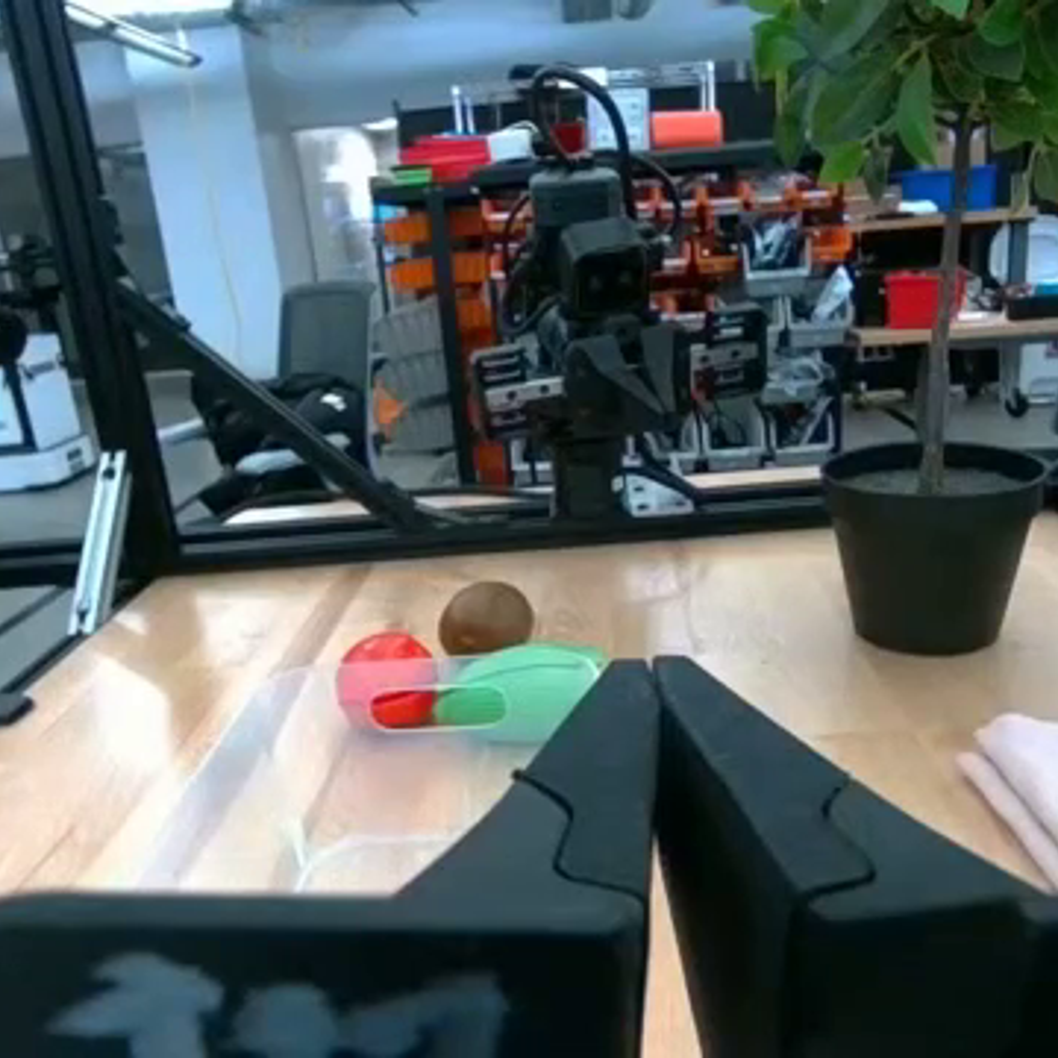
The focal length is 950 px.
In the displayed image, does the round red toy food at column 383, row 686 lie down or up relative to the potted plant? down
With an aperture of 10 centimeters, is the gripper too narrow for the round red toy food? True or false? false
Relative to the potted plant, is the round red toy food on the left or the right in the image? left
